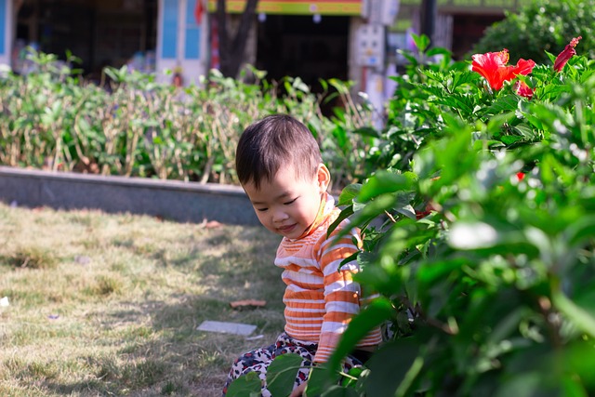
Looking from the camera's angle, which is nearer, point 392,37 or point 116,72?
point 116,72

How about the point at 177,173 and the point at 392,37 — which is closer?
the point at 177,173

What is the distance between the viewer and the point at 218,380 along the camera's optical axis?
101 inches

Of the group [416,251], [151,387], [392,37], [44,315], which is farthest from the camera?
[392,37]

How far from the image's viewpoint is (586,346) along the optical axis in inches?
31.1

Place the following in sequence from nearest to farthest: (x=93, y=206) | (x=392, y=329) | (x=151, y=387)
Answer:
1. (x=392, y=329)
2. (x=151, y=387)
3. (x=93, y=206)

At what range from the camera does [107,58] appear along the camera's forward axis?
1587 cm

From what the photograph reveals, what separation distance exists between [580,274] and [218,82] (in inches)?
221

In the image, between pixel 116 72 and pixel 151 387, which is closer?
pixel 151 387

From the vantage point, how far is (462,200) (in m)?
0.87

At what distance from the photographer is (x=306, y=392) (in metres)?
1.41

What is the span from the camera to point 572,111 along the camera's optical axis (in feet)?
5.04

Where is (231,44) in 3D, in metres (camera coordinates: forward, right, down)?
(11.67, -1.01, -2.35)

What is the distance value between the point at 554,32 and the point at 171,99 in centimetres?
294

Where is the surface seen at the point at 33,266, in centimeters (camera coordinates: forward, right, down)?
(393, -135, 35)

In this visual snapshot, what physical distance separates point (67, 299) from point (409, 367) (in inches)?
106

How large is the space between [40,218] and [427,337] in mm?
4608

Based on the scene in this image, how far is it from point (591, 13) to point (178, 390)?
12.5ft

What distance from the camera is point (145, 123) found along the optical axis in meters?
5.75

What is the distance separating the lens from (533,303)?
2.68 ft

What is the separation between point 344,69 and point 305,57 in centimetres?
82

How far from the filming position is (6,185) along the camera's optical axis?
586cm

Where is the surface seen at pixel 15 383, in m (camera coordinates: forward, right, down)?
(2.37, -0.87, 0.57)
